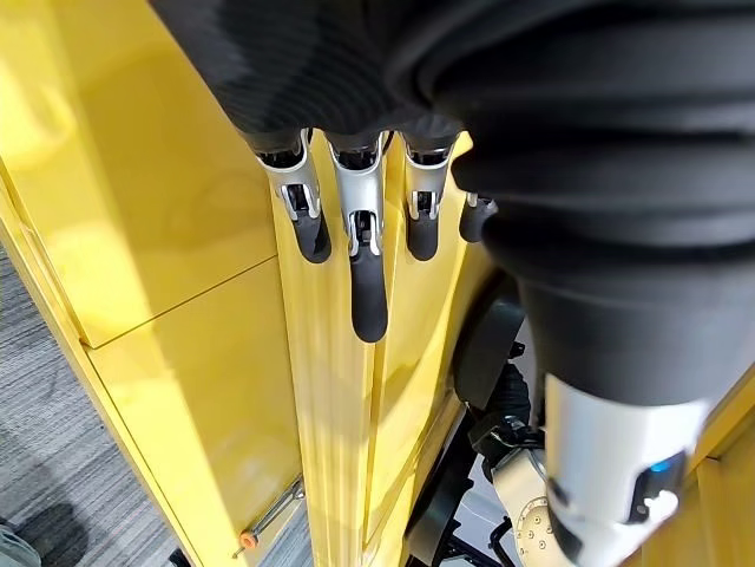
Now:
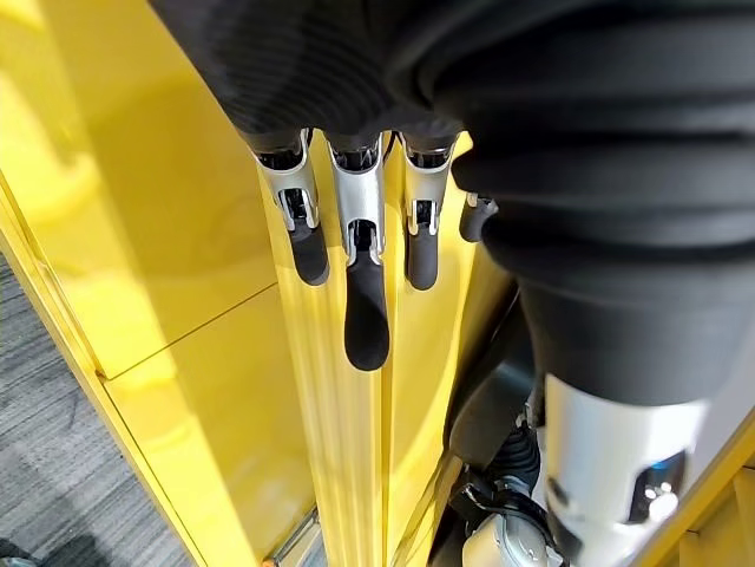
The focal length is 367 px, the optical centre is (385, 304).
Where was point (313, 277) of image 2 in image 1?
[309, 251]
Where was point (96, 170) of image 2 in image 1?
[82, 135]
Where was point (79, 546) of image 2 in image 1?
[57, 513]
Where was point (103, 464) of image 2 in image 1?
[83, 434]
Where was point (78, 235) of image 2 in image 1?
[65, 200]
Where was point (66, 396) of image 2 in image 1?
[47, 364]
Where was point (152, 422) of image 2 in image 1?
[136, 393]
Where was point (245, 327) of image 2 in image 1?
[233, 303]
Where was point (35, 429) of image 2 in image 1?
[15, 396]
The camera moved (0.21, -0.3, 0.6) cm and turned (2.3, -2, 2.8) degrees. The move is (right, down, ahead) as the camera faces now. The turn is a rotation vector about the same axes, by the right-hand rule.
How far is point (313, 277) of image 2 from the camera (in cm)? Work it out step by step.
In image 1: (309, 251)
Lens distortion: small
With the camera's turn undone = (309, 251) rotated by (-2.3, 2, -2.8) degrees = (320, 270)
Disparity in x = 320 - 313 = 7 px, too small to triangulate
Estimated depth ~ 13.5 cm
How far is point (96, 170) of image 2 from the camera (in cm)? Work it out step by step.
In image 1: (82, 135)
Lens distortion: small
With the camera's turn undone = (82, 135) rotated by (-2.3, 2, -2.8) degrees = (100, 171)
Disparity in x = 100 - 96 = 4 px, too small to triangulate
Estimated depth ~ 35.4 cm
